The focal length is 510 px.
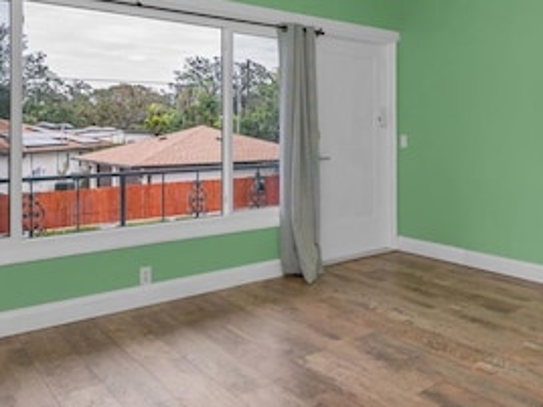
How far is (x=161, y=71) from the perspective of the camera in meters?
4.12

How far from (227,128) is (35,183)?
54.4 inches

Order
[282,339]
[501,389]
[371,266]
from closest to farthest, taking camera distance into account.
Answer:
1. [501,389]
2. [282,339]
3. [371,266]

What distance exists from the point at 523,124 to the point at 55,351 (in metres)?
3.66

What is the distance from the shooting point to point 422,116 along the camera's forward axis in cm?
488

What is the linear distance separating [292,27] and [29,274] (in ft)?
8.56

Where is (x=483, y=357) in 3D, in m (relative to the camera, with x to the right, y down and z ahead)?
(1.19, 0.86, 2.73)

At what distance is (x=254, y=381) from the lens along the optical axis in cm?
276

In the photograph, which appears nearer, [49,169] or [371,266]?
[49,169]

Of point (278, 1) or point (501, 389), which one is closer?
point (501, 389)

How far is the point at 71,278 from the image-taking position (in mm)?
3811

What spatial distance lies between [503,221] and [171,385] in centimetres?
292

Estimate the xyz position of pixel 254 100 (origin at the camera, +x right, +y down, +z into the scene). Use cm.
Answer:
(-10, -91, 452)

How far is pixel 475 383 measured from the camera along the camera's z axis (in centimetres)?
247

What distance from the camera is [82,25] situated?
12.5ft

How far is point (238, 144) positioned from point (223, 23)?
39.4 inches

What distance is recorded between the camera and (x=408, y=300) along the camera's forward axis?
12.2 feet

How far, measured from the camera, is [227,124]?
172 inches

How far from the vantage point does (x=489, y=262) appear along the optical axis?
14.1 ft

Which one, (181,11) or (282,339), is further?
(181,11)

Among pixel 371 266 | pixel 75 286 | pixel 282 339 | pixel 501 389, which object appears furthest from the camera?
pixel 371 266

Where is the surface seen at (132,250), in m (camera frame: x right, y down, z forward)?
(-0.91, 0.31, 3.99)

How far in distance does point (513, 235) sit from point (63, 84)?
3.62m
